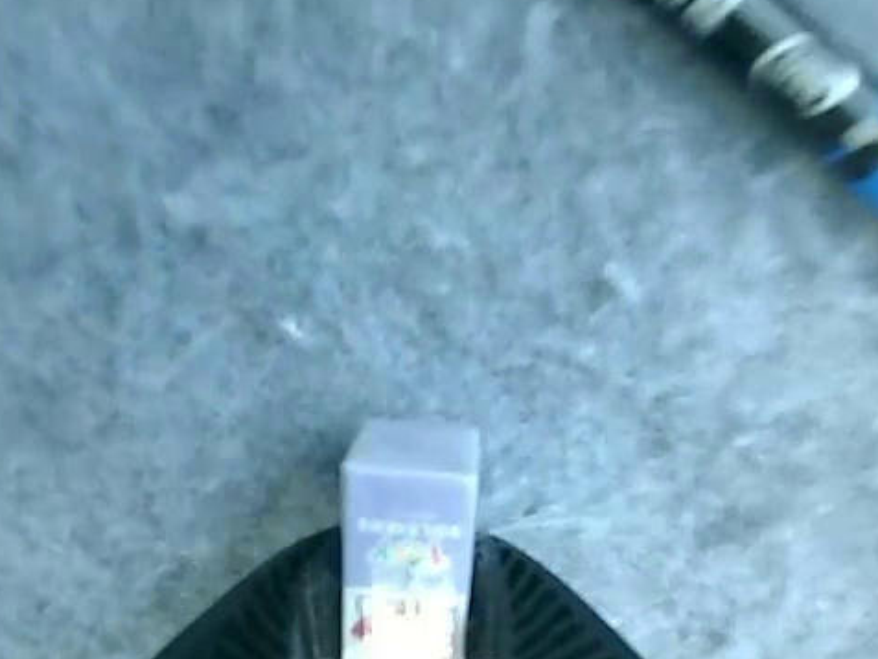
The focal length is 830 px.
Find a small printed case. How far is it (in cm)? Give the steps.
Location: (413, 483)
Edges: (343, 629), (464, 629)
Span in pixels = 464 - 343 = 121 px
True span ~ 1.6 cm
Distance = focal length * true span / span in pixels = 830 * 1.6 / 121 = 11.0 cm
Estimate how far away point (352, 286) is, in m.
0.120
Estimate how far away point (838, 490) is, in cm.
13.4
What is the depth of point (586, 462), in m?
0.130
